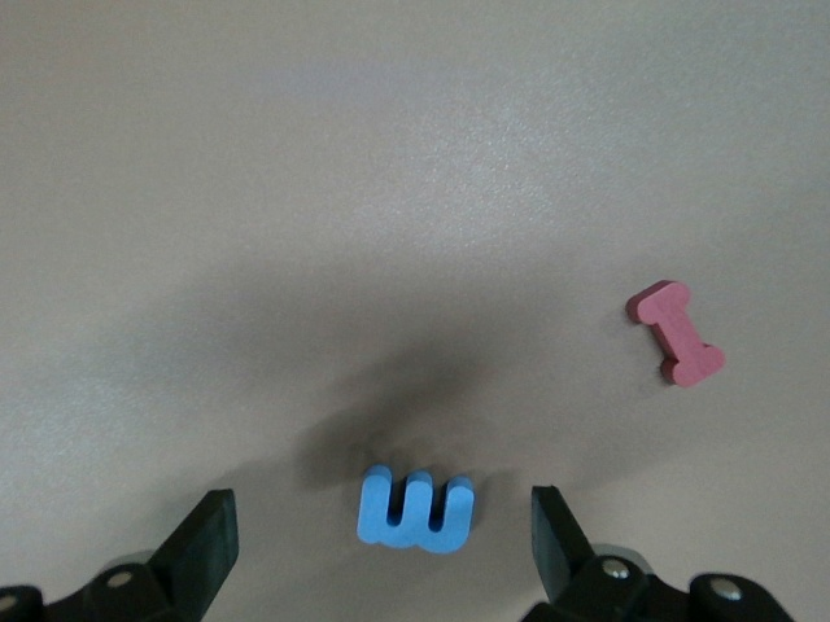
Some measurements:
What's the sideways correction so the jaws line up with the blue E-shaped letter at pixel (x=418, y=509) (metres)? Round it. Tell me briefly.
Something like 0.01m right.
